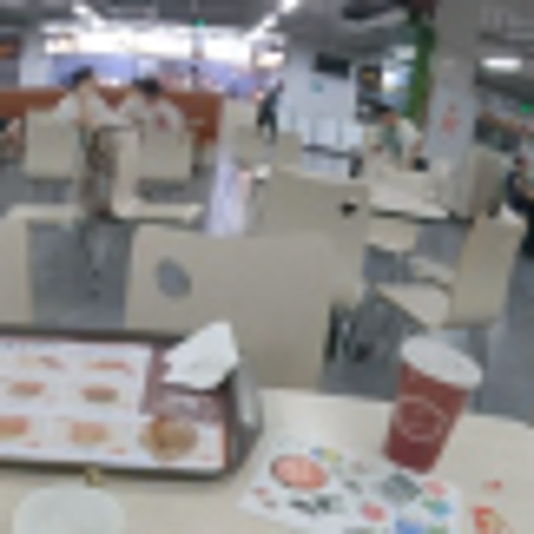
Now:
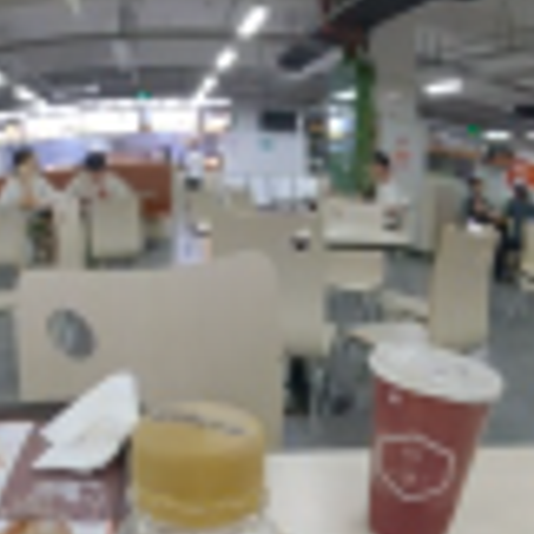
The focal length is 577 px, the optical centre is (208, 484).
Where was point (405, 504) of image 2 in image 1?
[410, 441]
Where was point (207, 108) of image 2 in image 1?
[263, 44]
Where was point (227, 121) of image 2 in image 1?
[280, 59]
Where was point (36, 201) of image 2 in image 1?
[91, 120]
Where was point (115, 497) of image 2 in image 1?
[223, 409]
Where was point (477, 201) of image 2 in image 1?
[518, 177]
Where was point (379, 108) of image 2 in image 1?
[434, 73]
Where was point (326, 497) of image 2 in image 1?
[359, 428]
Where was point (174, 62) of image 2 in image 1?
out of view
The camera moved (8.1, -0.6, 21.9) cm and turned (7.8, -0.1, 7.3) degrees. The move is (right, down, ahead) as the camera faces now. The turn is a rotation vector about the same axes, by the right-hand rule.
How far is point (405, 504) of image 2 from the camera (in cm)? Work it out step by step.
In image 1: (410, 441)
Lens distortion: too large to triangulate
Depth ≈ 37.2 cm
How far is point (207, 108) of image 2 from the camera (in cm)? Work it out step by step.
In image 1: (263, 44)
Lens distortion: too large to triangulate
Depth ≈ 634.7 cm
